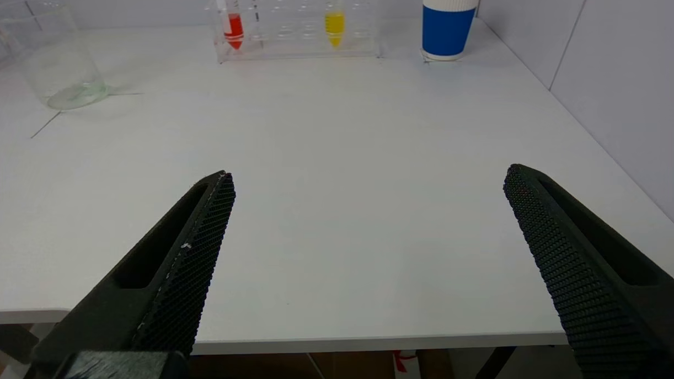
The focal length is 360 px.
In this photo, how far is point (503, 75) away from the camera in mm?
463

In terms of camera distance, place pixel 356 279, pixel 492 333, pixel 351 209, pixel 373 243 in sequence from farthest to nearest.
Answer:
pixel 351 209 → pixel 373 243 → pixel 356 279 → pixel 492 333

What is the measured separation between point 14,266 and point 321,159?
0.814 feet

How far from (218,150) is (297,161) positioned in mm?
83

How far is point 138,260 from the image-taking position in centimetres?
8.5

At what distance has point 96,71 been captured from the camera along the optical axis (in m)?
0.44

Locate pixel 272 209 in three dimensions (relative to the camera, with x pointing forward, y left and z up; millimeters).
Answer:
(295, 52, -16)

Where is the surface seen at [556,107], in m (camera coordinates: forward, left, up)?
(0.400, -0.248, 0.093)

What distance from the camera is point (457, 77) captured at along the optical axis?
1.516ft

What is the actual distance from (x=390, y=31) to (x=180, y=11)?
37.8 centimetres

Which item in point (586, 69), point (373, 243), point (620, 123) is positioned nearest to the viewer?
point (373, 243)

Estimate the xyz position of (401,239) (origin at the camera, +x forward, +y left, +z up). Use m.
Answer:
(0.267, -0.048, -0.038)

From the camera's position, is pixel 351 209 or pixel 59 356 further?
pixel 351 209

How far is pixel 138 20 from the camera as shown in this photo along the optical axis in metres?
0.66

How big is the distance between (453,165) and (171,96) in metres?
0.35

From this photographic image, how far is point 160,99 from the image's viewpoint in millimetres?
443

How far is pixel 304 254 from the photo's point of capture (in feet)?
0.85

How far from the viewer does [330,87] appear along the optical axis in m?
0.45

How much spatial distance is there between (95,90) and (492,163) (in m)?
0.47

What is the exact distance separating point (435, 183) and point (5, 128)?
1.537ft

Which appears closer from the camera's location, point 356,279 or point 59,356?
point 59,356

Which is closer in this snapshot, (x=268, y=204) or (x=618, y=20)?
(x=268, y=204)

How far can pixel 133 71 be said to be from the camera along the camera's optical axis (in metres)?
0.51
